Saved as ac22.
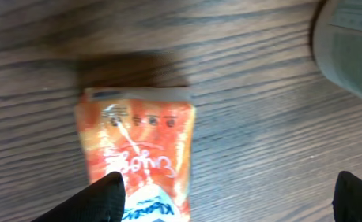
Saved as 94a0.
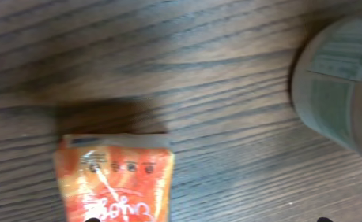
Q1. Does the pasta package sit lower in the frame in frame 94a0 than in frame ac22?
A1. yes

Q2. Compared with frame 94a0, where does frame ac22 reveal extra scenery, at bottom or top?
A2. bottom

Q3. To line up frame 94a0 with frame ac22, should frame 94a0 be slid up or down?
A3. up

